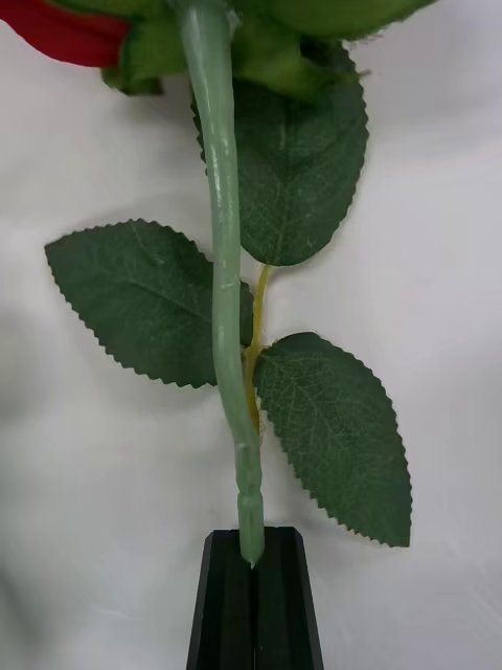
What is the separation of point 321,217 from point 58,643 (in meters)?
0.131

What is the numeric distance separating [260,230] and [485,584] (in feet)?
0.334

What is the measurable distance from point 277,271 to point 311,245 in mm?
10

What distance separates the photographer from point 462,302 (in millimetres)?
97

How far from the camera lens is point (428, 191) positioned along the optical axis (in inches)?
3.87

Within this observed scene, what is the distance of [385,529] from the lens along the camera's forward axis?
3.90 inches

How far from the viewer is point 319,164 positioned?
93 mm

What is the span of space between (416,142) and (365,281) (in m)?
0.036

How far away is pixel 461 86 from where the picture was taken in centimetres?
9.7

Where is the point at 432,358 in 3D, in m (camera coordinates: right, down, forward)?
(0.045, 0.005, 0.098)

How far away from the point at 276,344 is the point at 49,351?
6.0 cm

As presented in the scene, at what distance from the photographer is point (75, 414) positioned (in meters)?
0.108

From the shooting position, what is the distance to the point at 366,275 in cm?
9.9

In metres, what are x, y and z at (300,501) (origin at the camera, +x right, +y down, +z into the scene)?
(0.014, 0.041, 0.101)

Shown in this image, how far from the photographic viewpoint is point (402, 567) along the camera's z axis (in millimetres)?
101

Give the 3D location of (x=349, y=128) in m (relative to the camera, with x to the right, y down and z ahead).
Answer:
(0.024, -0.047, 0.093)

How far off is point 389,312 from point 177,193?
0.060 m

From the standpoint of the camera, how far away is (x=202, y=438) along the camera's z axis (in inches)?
4.14
